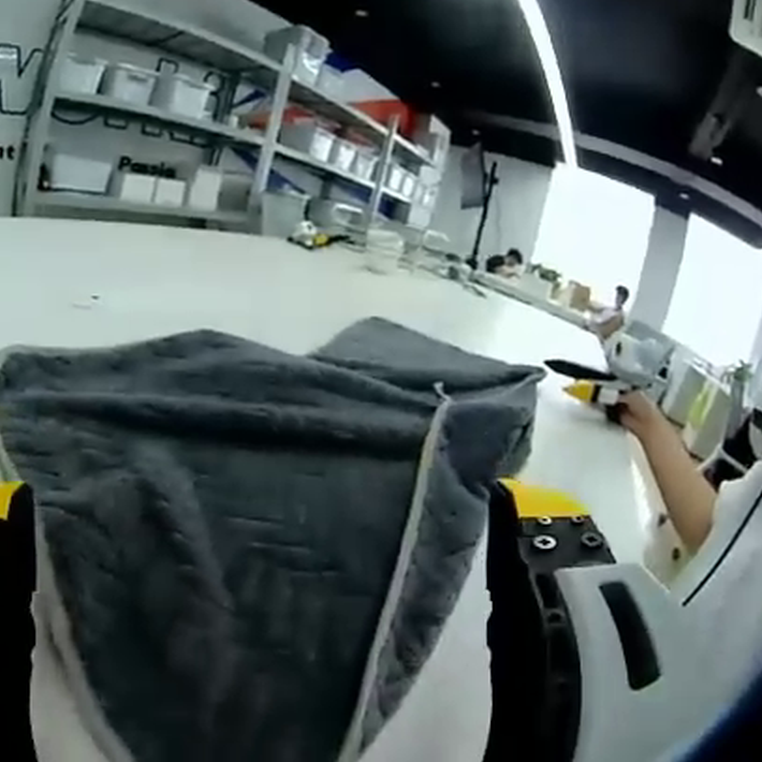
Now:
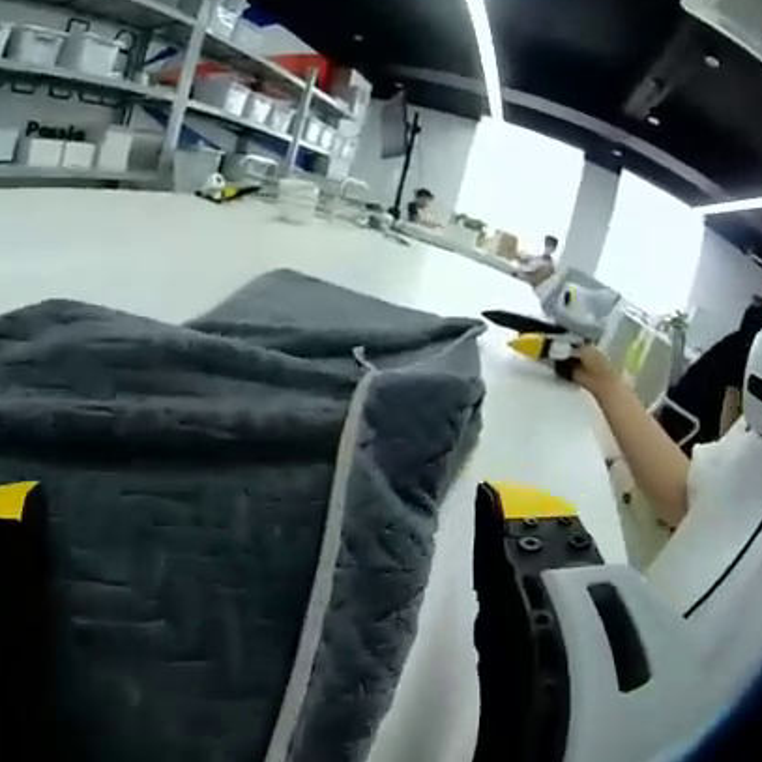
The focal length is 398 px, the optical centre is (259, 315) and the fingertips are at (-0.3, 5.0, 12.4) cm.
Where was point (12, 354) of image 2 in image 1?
[176, 368]
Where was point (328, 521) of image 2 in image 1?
[414, 497]
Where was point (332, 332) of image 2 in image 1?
[417, 371]
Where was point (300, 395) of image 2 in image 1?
[397, 413]
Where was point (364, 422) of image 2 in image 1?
[441, 434]
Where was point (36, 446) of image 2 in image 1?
[210, 433]
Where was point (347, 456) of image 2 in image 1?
[429, 455]
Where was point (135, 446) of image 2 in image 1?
[282, 438]
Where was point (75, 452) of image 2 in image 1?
[236, 438]
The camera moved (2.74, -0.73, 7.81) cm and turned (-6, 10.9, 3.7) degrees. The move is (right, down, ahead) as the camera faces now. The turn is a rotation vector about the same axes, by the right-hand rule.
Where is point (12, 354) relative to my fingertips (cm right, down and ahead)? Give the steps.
Match in image 1: (176, 368)
Lens distortion: too large to triangulate
Estimated depth ≈ 19.4 cm
Right of the camera ≈ -14.0 cm
Down from the camera ≈ 2.2 cm
From the fingertips = (right, down, depth) − fingertips = (-14.0, 2.2, 19.4) − (-0.3, 5.0, 12.4) = (-13.7, -2.8, 7.0) cm
Would closing now pinch that exact spot? no
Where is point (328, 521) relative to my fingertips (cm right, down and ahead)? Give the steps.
Match in image 1: (414, 497)
Lens distortion: noticeable, but triangulation still works here
Corrected for the turn = (414, 497) rotated by (6, -10.9, -3.7) degrees = (337, 434)
Disparity in y = 434 − 521 = -87 px
Pixels from centre = 434 − 315 = 119 px
Depth = (focal length × move down − pixels from centre × move ahead) / disparity = (398 × (-0.73) − 119 × 7.81) / (-87) = (-290.54 − 929.39) / (-87) = -1219.93 / (-87) = 14.0 cm
Right of the camera ≈ 2.7 cm
Down from the camera ≈ 8.1 cm
From the fingertips = (right, down, depth) − fingertips = (2.7, 8.1, 14.0) − (-0.3, 5.0, 12.4) = (3.0, 3.1, 1.6) cm
Would closing now pinch that exact spot? no
